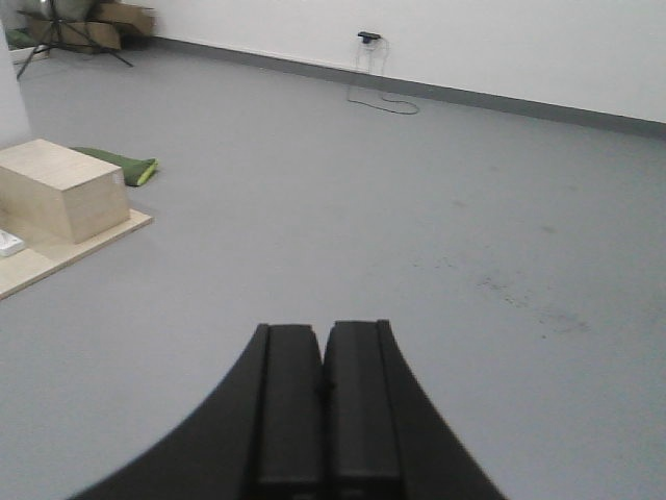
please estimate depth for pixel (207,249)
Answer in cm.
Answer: 176.6 centimetres from the camera.
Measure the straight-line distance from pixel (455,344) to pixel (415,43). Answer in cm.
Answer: Just about 248.7 centimetres.
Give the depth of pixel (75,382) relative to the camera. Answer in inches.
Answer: The depth is 48.9 inches.
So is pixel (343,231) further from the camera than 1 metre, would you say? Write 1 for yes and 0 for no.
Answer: 1
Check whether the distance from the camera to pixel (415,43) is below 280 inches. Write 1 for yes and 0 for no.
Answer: 1
